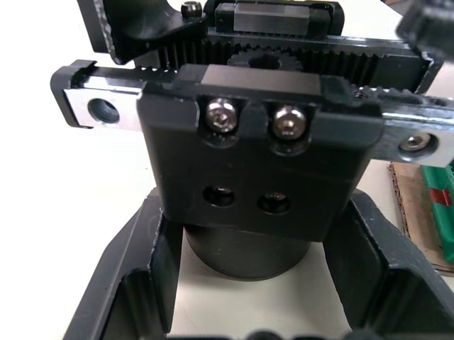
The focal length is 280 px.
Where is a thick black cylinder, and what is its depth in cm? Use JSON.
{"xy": [242, 255], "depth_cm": 7.5}
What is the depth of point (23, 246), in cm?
9.3
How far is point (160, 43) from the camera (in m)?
0.061
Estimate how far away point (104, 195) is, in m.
0.108
